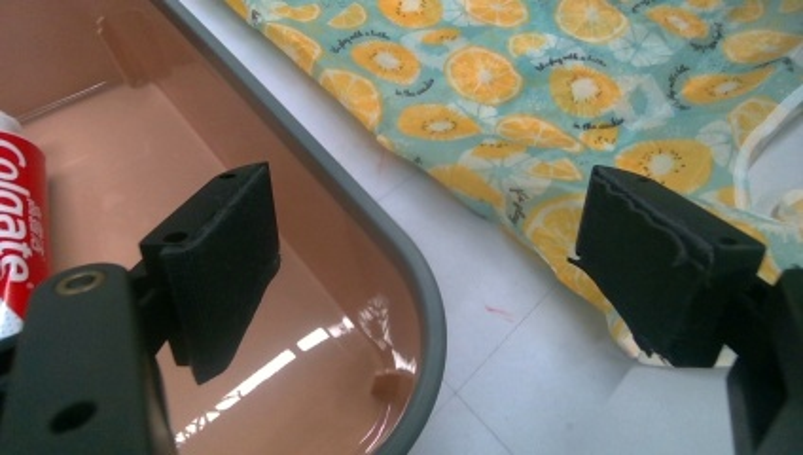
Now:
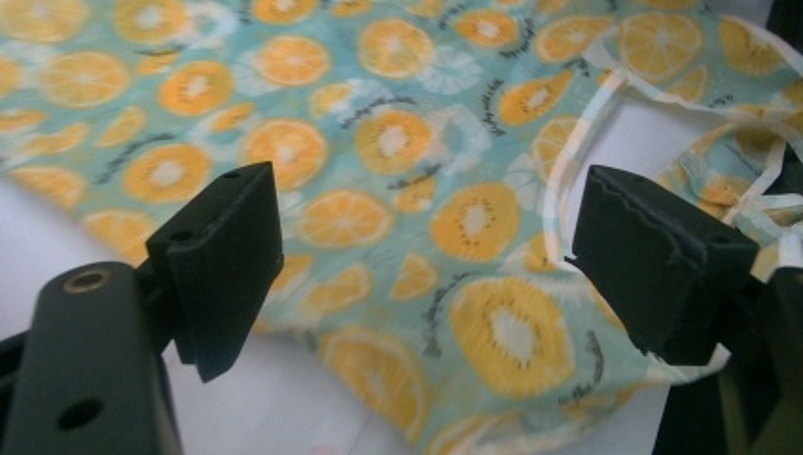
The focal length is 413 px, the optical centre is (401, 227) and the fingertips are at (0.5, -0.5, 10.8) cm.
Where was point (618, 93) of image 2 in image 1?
out of view
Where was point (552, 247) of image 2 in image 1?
[741, 201]
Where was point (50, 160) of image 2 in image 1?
[293, 24]
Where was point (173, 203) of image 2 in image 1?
[393, 84]
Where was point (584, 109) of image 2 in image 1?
[784, 97]
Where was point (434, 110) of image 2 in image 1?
[623, 75]
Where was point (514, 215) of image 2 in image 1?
[706, 165]
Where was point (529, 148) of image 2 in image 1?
[725, 117]
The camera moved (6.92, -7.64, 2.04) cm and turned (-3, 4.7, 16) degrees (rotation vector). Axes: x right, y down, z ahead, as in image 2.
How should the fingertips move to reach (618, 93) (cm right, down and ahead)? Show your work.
Match in image 1: out of view, so can't triangulate
Depth by eye ≈ 24.4 cm
Right of the camera = (x - centre x) × depth / focal length = (618 - 401) × 24.4 / 413 = 12.8 cm
Down from the camera = (y - centre y) × depth / focal length = (93 - 227) × 24.4 / 413 = -7.9 cm
Offset = (right, down, depth) - fingertips = (12.8, -7.9, 24.4) - (0.5, -0.5, 10.8) = (12.3, -7.4, 13.6) cm
Between the fingers? no
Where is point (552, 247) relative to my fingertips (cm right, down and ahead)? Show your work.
Match in image 1: (741, 201)
Lens distortion: small
Without the rotation = (741, 201) rotated by (3, -4.7, -16) degrees = (669, 98)
Parallax in y = 98 - 247 = -149 px
Pixels from centre = 98 - 227 = -129 px
Depth = (focal length × move down - pixels from centre × move ahead) / parallax = (413 × (-7.64) - (-129) × 2.04) / (-149) = (-3155.32 - (-263.16)) / (-149) = -2892.16 / (-149) = 19.4 cm
Right of the camera = (x - centre x) × depth / focal length = (552 - 401) × 19.4 / 413 = 7.1 cm
Down from the camera = (y - centre y) × depth / focal length = (247 - 227) × 19.4 / 413 = 0.9 cm
Offset = (right, down, depth) - fingertips = (7.1, 0.9, 19.4) - (0.5, -0.5, 10.8) = (6.6, 1.4, 8.6) cm
Between the fingers? no
